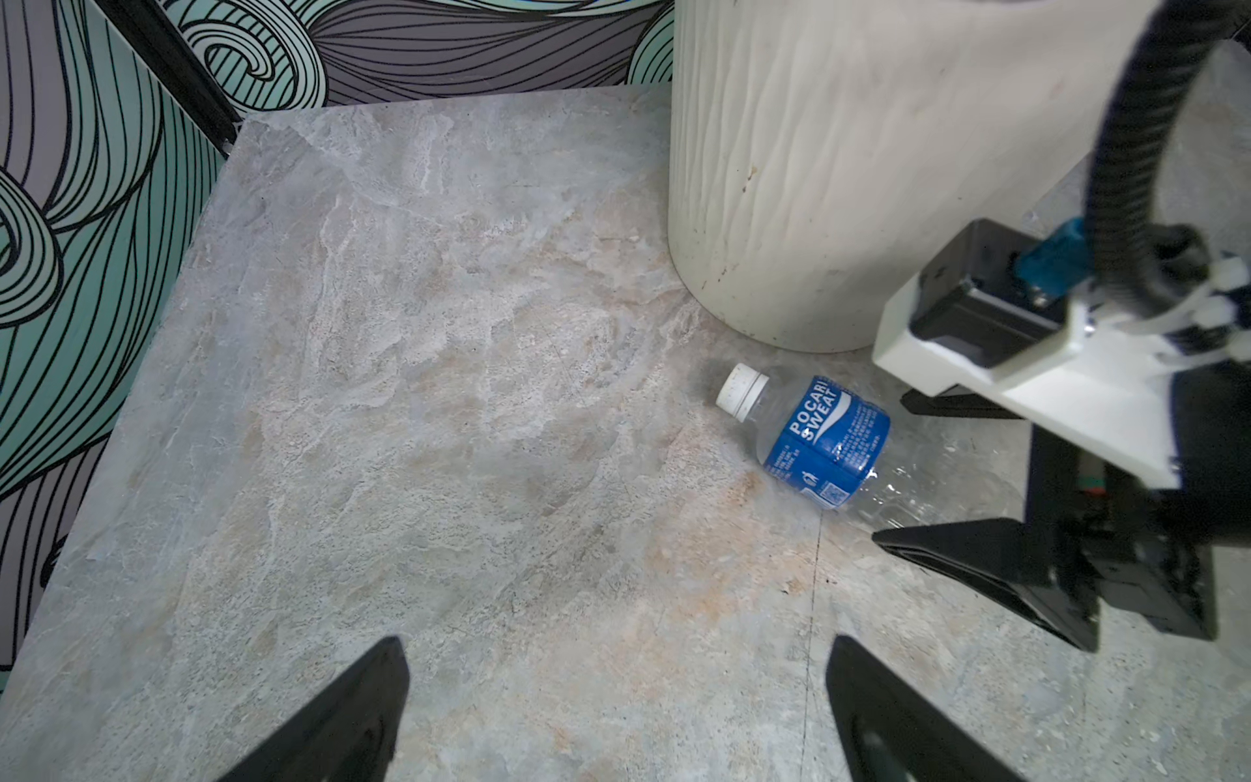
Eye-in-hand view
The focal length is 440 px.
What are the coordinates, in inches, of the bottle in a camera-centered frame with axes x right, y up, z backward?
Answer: (4.2, -0.7, -9.3)
